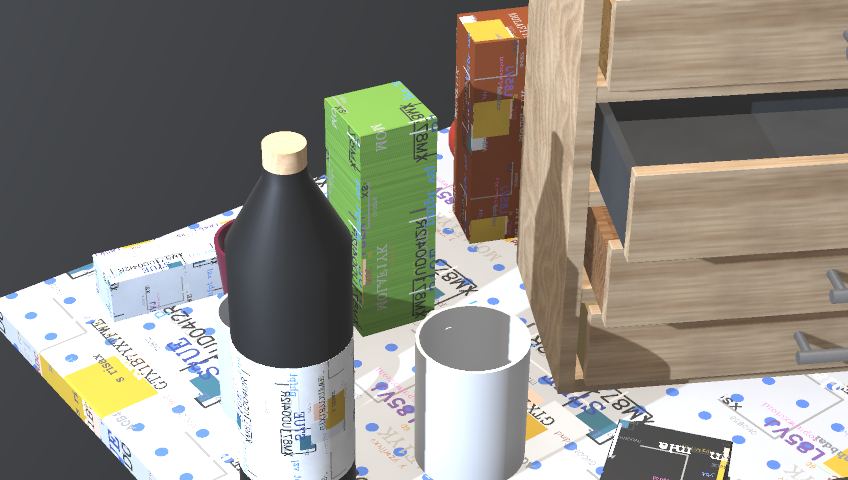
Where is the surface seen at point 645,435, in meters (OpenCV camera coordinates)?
(0.136, 0.120, 1.044)

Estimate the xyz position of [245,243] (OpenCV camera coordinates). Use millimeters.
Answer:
(-120, 2, 1144)

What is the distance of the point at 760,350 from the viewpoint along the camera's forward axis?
1.392m

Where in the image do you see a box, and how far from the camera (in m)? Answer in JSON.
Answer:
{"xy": [385, 200], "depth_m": 1.398}

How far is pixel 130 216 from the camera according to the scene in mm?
1682

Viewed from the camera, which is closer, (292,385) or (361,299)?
(292,385)

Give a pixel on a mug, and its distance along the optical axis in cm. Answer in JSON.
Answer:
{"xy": [471, 404], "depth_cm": 126.0}

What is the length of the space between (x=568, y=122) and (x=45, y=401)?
2.312ft

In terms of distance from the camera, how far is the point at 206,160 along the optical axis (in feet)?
5.608

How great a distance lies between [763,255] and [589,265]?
0.143 metres

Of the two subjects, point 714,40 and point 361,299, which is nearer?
point 714,40

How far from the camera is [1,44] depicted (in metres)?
1.502

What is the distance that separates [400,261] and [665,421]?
0.259 metres

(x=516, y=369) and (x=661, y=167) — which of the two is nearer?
(x=661, y=167)

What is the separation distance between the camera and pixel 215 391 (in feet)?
4.601

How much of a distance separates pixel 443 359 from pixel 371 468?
102 mm

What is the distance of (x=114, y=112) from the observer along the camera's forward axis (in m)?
1.612

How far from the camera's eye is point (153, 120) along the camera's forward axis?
164.5cm

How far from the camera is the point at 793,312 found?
1.318 m
